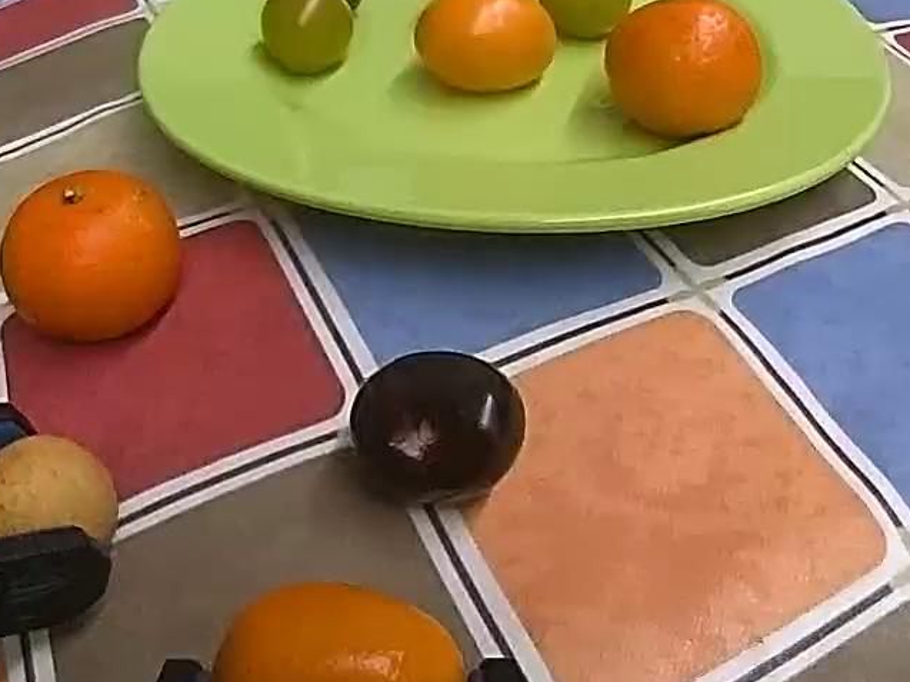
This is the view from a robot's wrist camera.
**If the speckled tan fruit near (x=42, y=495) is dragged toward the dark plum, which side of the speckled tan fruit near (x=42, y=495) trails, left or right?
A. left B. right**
A

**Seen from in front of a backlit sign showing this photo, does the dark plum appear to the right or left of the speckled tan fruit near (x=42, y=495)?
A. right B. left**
A

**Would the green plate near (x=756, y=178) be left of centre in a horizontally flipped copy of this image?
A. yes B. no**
A

